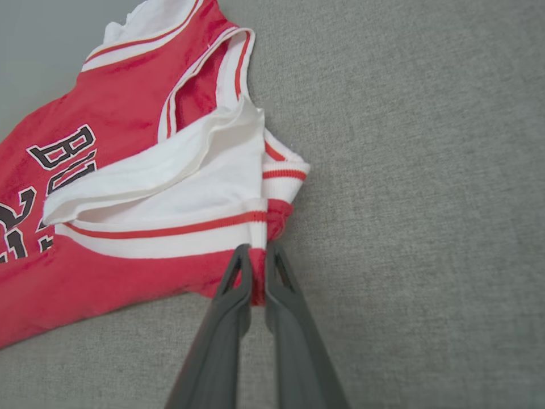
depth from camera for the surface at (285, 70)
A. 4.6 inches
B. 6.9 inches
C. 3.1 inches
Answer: B.
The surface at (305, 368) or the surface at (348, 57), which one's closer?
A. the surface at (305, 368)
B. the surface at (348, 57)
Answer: A.
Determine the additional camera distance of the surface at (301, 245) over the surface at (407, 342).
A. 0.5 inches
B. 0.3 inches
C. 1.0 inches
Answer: C.
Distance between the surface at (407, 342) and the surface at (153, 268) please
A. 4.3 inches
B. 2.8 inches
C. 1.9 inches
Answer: A.
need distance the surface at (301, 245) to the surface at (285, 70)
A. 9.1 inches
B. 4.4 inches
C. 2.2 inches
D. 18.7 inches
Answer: B.
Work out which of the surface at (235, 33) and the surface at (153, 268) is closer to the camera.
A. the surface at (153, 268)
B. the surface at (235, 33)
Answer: A.
